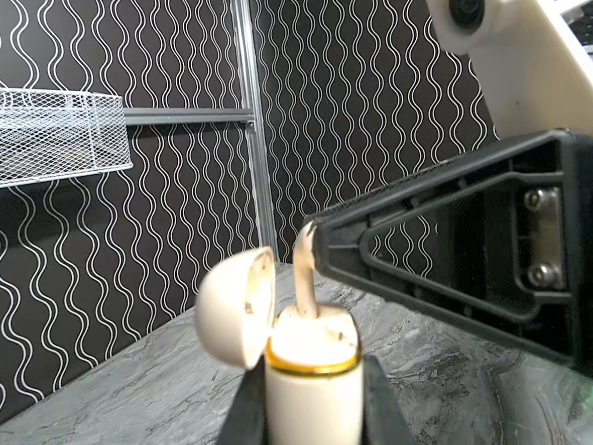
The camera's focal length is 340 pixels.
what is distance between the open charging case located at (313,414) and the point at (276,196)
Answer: 0.941 m
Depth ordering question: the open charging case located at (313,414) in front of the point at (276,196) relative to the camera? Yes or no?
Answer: yes
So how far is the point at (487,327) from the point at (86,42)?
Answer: 0.756 m
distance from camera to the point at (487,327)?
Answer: 0.100 m
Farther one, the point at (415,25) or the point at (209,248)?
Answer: the point at (209,248)
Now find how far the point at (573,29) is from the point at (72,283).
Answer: 0.725 m
